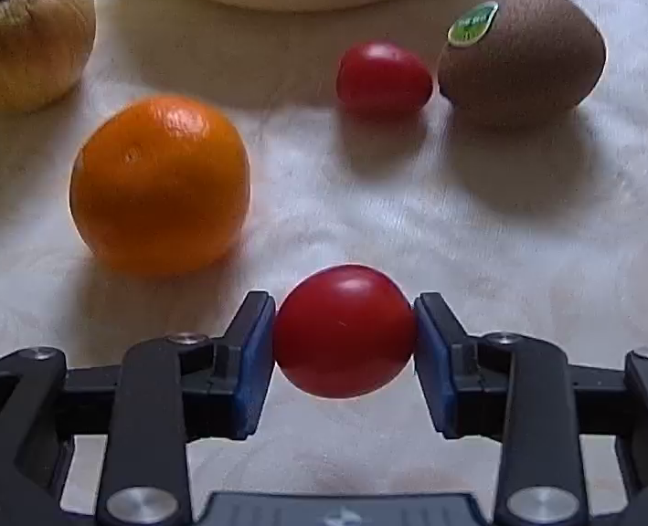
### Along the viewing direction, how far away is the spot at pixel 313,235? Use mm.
217 mm.

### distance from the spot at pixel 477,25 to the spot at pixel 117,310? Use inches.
5.9 in.

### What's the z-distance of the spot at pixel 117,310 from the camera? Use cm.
20.8 cm.

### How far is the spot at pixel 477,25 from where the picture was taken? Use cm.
21.5 cm.

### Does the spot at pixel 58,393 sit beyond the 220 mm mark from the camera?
No.

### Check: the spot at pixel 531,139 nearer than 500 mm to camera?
Yes.

